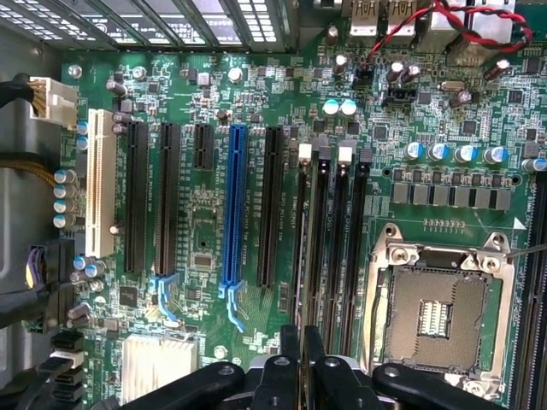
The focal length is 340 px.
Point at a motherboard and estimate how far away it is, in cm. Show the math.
Position in the image: (248, 194)
Opposite edges: (57, 215), (533, 213)
Apparent size = √((533 - 57)² + (215 - 213)²) = 476 px
Real size ≈ 27.3 cm
Depth = focal length × real size / apparent size = 340 × 27.3 / 476 = 19.5 cm
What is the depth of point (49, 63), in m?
0.20
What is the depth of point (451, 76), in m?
0.18
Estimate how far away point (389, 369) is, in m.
0.10
